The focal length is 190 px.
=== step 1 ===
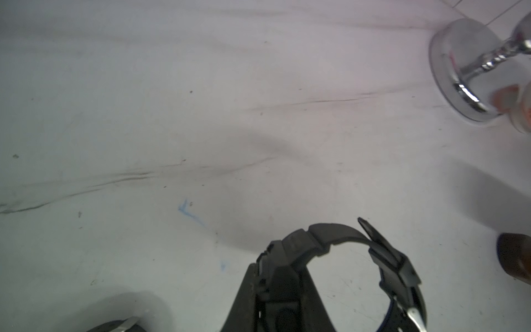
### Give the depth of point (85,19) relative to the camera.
14.9 cm

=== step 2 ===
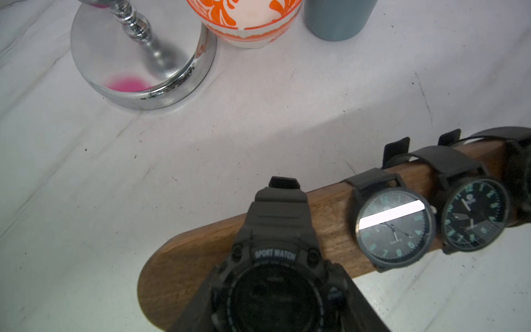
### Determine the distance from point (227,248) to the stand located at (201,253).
1.4 cm

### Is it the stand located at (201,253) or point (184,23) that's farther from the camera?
point (184,23)

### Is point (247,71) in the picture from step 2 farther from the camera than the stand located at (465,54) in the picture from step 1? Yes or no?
no

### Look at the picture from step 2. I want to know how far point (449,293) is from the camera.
17.3 cm

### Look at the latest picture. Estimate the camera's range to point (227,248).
10.1 cm

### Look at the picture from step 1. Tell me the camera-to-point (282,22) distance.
20.4 cm

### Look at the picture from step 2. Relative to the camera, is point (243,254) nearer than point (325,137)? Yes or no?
yes

